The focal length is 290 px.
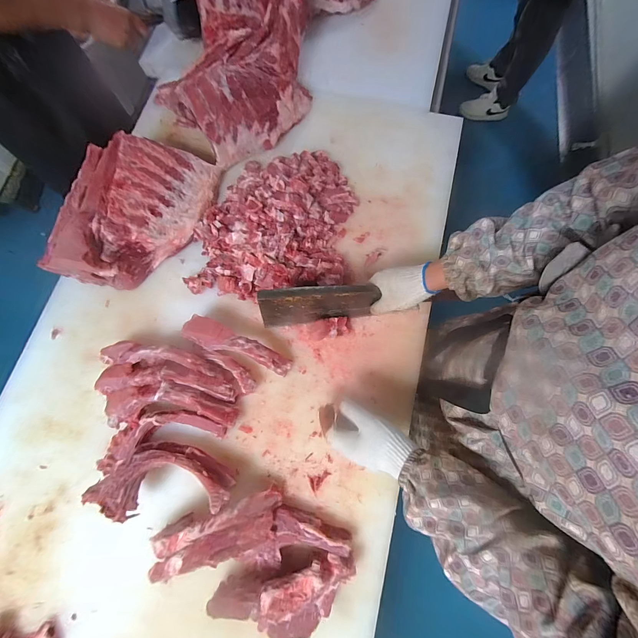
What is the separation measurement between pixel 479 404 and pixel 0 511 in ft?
2.76

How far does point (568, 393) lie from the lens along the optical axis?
227 millimetres

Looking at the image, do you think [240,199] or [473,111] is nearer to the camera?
[240,199]

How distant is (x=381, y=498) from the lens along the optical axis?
0.54m

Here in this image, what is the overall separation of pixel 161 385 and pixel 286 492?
296 millimetres

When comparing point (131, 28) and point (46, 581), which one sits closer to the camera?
point (46, 581)

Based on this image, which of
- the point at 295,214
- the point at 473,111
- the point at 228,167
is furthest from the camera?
the point at 473,111

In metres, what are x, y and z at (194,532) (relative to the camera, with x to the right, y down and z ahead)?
(-0.189, 0.326, 0.449)

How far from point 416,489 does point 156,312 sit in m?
0.59

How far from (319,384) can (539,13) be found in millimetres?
1847

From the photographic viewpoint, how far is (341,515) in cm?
53.4

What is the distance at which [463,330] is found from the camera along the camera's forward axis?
526 mm

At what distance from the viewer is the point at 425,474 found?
1.234 feet

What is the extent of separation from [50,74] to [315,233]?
2.758ft

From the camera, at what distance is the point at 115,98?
88.0cm

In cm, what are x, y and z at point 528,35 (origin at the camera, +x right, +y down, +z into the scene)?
(95.1, -128.8, 133.6)

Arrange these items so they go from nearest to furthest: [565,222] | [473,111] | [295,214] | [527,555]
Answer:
1. [527,555]
2. [565,222]
3. [295,214]
4. [473,111]

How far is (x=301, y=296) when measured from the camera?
50.4 centimetres

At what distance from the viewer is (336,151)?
720mm

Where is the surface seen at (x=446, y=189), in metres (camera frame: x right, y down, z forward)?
(0.292, -0.296, 0.672)

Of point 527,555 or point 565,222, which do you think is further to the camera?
point 565,222

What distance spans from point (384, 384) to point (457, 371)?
0.511ft

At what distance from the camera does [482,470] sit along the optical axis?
41.3 cm
